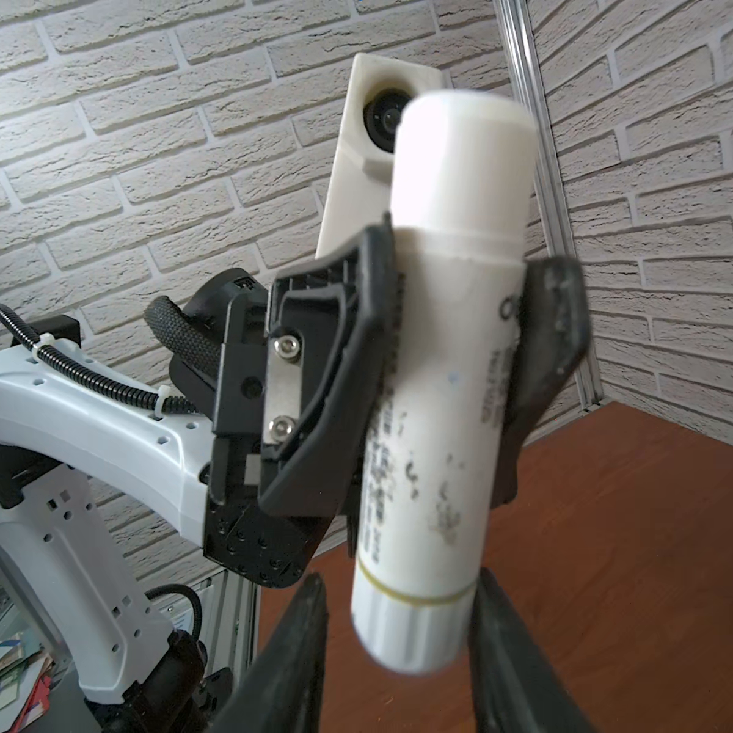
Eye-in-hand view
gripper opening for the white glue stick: 2 cm
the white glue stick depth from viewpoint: 6 cm
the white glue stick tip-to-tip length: 9 cm
